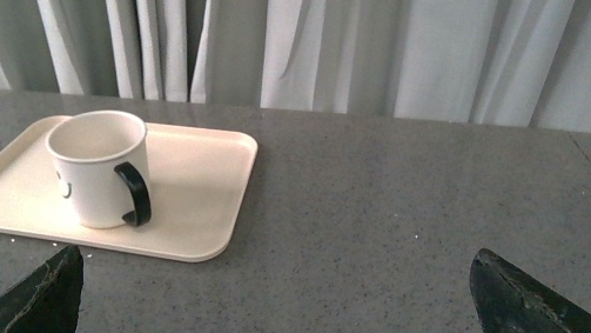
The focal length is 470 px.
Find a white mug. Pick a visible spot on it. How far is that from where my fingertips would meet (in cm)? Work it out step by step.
Where the fingertips would meet: at (275, 261), depth ≈ 10.0 cm
White mug: at (99, 147), depth ≈ 49.5 cm
Forward = object depth - fingertip depth = 49.5 - 10.0 = 39.5 cm
Right of the fingertips ≈ -15.6 cm
Down from the fingertips ≈ -3.2 cm
Distance = √(forward² + right² + down²) = √(39.5² + (-15.6)² + (-3.2)²) = 42.6 cm
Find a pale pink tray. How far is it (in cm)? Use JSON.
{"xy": [200, 167], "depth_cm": 56.0}
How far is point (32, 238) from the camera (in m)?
0.458
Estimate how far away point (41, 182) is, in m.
0.536
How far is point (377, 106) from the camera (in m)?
0.678
